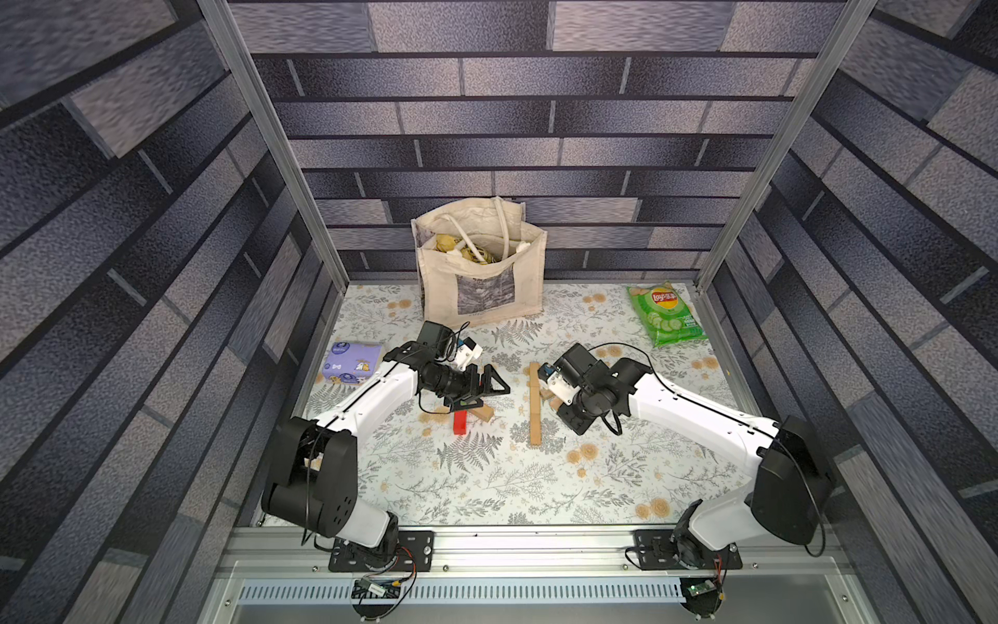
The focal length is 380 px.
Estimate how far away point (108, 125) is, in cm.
51.9
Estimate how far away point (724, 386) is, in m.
0.99
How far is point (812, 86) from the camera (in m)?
0.80
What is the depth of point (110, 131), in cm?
52.0
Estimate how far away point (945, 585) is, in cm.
58.2
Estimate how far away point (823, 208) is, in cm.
79.5
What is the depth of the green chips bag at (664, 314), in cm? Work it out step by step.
Physical size ≈ 14.9 cm
Opposite edges: (643, 327), (685, 301)
Size in pixels = √((685 - 643)² + (327 - 301)²) = 49 px
Depth = focal length × physical size / size in pixels = 380 × 14.9 / 49 = 115.6 cm
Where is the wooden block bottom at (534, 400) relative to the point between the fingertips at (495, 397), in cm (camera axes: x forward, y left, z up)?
13.2, -9.7, -3.5
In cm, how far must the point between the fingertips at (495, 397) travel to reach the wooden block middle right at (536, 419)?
16.2
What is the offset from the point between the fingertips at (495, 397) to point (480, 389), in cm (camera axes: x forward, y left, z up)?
-8.8, 2.9, 3.5
